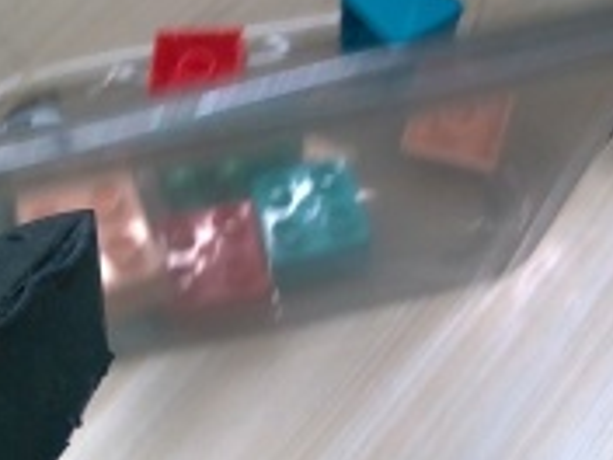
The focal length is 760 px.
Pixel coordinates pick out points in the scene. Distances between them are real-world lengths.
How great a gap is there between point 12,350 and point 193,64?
0.677 feet

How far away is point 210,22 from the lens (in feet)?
1.030

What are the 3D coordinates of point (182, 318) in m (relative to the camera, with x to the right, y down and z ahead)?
(-0.035, 0.025, 0.218)

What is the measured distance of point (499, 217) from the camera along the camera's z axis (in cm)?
20.2

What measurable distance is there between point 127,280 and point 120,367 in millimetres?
64

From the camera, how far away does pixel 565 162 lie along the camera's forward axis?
0.607ft

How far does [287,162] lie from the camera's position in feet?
0.494

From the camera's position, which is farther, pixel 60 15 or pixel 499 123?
pixel 60 15

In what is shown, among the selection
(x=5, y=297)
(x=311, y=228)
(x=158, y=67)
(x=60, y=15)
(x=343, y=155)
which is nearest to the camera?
(x=5, y=297)

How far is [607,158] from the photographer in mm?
267

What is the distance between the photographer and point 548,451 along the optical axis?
218 millimetres

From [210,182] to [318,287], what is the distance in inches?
2.81

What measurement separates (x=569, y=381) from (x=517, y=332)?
21 millimetres

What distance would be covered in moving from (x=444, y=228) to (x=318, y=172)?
5.4 centimetres

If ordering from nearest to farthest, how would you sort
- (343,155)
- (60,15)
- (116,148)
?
(116,148) < (343,155) < (60,15)

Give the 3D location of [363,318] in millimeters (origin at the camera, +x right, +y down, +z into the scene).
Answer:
(19, 28, 243)

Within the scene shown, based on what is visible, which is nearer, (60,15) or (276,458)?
(276,458)

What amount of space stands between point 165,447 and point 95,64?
0.521ft

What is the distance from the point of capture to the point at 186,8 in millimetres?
319

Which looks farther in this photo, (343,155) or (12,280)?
(343,155)

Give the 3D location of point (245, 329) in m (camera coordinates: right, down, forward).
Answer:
(-0.019, 0.031, 0.235)

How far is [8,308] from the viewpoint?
77 mm

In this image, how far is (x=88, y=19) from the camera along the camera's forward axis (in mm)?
319
